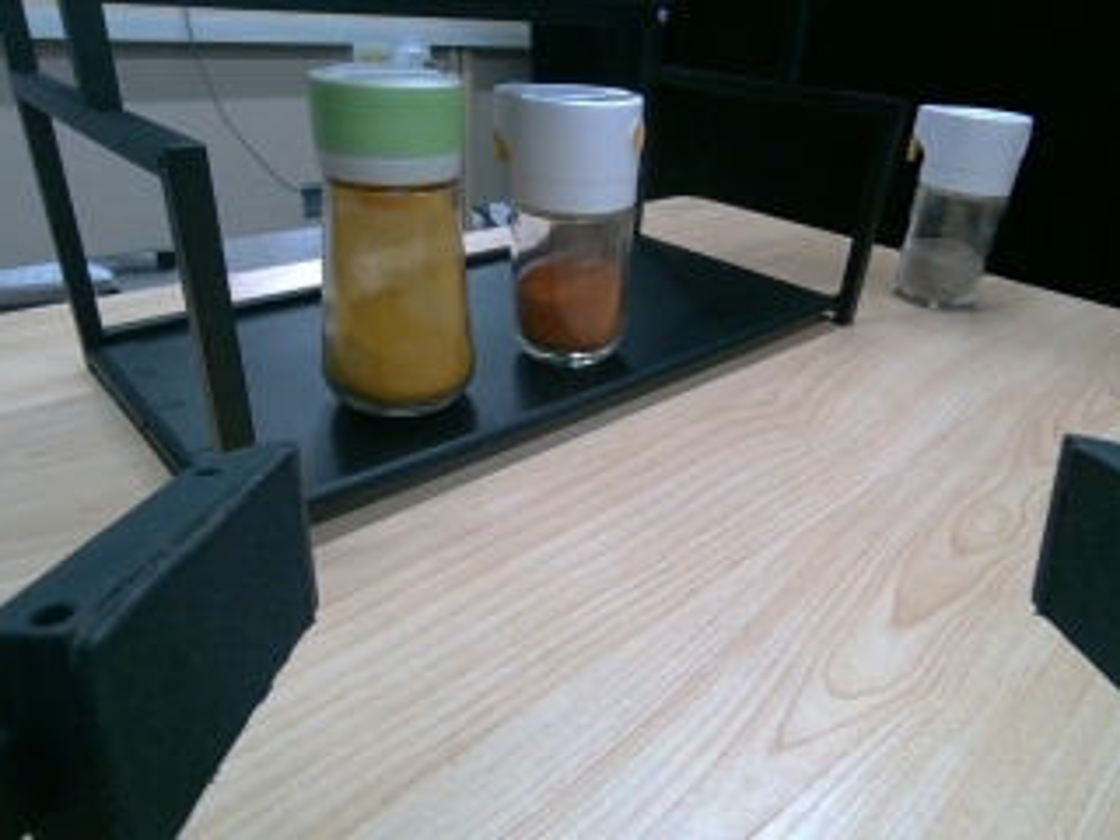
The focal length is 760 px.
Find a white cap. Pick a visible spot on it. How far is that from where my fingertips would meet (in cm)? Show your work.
Where the fingertips would meet: pixel (660, 464), depth ≈ 11.2 cm
White cap: pixel (971, 138), depth ≈ 51.0 cm
Forward = object depth - fingertip depth = 51.0 - 11.2 = 39.8 cm
Right of the fingertips ≈ 24.8 cm
Down from the fingertips ≈ -19.7 cm
Distance = √(forward² + right² + down²) = √(39.8² + 24.8² + (-19.7)²) = 50.9 cm
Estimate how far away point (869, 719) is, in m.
0.220
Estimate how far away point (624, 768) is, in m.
0.203
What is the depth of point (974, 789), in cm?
20.1
